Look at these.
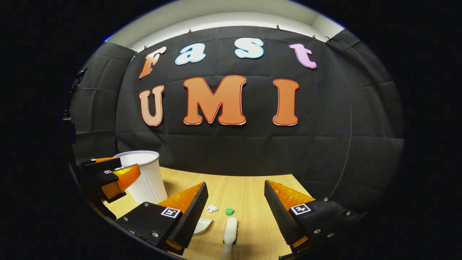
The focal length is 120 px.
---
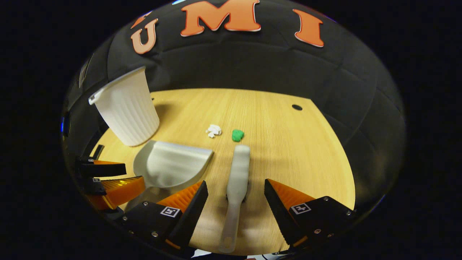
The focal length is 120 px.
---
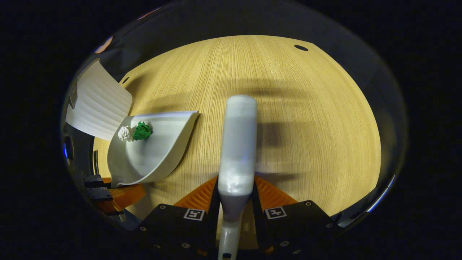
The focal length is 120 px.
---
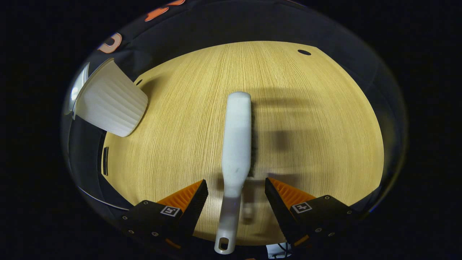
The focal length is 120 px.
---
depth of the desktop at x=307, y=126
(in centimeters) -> 16.6 centimeters
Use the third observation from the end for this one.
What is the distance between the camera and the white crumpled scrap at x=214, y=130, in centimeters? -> 30.5 centimeters
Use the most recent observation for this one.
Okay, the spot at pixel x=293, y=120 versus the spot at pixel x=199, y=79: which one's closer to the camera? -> The spot at pixel x=293, y=120
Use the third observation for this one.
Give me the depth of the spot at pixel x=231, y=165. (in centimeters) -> 10.8 centimeters
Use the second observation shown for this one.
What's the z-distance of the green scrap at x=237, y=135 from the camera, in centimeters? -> 28.2 centimeters
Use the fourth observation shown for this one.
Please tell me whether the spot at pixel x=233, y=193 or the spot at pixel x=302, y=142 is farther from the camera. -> The spot at pixel x=302, y=142
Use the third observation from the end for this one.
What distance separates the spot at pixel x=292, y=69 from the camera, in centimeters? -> 40.4 centimeters
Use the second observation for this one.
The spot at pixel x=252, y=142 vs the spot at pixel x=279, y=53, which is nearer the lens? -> The spot at pixel x=252, y=142
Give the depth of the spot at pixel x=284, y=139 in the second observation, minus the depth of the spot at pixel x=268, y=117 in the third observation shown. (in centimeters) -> 12.1 centimeters
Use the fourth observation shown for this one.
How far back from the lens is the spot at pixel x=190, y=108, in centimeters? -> 23.5 centimeters
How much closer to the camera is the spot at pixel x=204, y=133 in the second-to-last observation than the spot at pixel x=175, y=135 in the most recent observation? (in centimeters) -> 3.3 centimeters
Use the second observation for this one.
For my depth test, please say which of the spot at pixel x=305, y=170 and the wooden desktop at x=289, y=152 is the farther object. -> The wooden desktop at x=289, y=152
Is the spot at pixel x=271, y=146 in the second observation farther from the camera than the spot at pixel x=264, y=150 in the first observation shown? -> No
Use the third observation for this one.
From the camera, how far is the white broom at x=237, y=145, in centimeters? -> 11.0 centimeters
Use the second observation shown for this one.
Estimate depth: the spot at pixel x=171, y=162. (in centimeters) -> 23.2 centimeters
